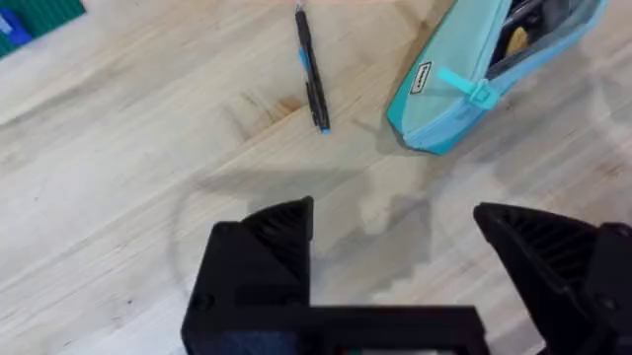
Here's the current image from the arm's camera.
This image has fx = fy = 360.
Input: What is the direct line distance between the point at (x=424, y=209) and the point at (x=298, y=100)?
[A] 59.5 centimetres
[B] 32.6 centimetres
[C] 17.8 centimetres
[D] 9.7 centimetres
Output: C
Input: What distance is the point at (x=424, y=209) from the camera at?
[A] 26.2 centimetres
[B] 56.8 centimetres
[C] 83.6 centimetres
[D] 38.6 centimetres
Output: D
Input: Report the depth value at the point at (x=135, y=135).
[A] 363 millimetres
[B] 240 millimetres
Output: A
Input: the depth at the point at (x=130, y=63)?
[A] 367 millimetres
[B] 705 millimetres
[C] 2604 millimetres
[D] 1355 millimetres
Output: A
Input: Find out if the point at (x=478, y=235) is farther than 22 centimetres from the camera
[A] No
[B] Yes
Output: B
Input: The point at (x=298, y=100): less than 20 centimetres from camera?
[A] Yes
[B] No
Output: B
